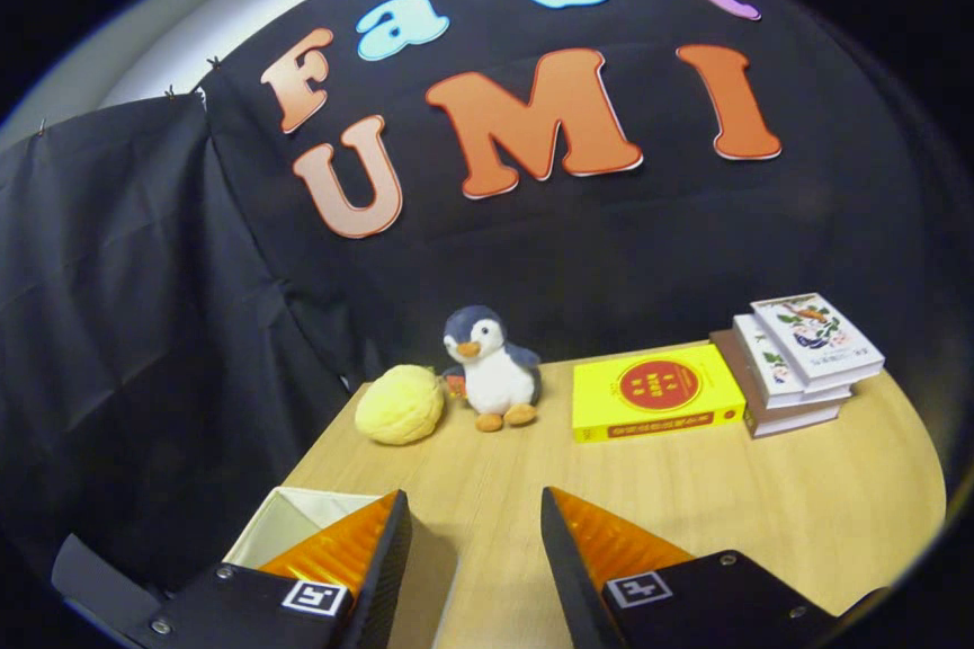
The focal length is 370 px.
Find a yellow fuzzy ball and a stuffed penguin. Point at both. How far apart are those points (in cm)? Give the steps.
Yellow fuzzy ball: pixel (400, 405), depth: about 61.2 cm
Stuffed penguin: pixel (493, 370), depth: about 59.7 cm
Offset across the image: about 17.1 cm
Depth offset = 61.2 - 59.7 = 1.5 cm
Distance = sqrt(offset across the image^2 + depth offset^2) = sqrt(17.1^2 + 1.5^2) = 17.2 cm
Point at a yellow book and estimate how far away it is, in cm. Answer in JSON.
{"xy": [655, 392], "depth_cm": 51.4}
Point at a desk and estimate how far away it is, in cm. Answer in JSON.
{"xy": [726, 499], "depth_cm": 33.4}
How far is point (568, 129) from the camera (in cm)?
56.9
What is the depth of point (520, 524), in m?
0.42
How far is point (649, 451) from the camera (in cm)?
45.8
